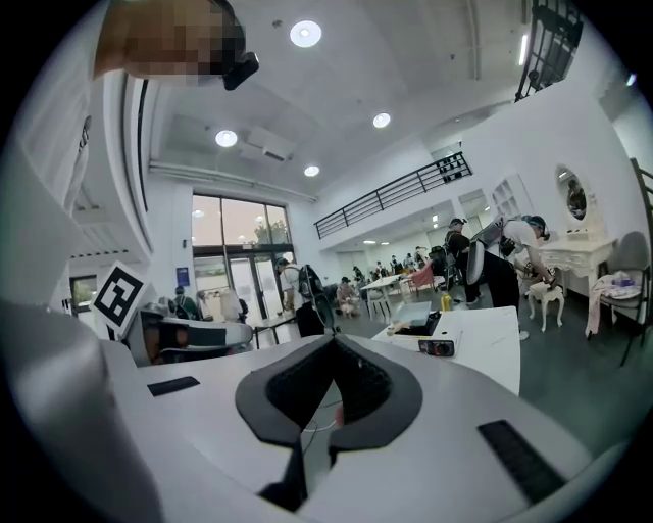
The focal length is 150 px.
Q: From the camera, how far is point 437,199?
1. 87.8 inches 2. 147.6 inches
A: 2
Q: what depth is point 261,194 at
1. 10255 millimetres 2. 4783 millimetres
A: 2
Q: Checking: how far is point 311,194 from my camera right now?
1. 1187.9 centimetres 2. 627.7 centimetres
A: 2
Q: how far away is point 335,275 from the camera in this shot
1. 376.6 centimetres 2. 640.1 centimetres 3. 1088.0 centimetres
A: 2
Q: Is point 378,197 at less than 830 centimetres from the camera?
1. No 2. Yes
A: 2
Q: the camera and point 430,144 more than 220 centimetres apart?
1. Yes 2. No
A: 1
